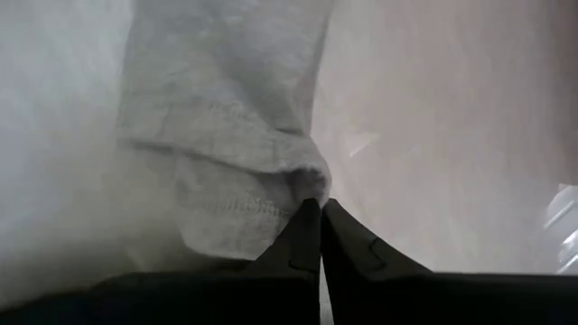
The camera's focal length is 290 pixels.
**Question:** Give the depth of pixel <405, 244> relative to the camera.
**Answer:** 23.2 centimetres

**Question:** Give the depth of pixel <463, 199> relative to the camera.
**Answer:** 24.9 centimetres

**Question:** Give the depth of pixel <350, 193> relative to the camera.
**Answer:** 20.8 centimetres

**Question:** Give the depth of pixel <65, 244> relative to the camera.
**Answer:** 15.0 centimetres

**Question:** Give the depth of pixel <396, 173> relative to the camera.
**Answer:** 21.9 centimetres

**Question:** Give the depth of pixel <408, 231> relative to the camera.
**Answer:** 23.2 centimetres

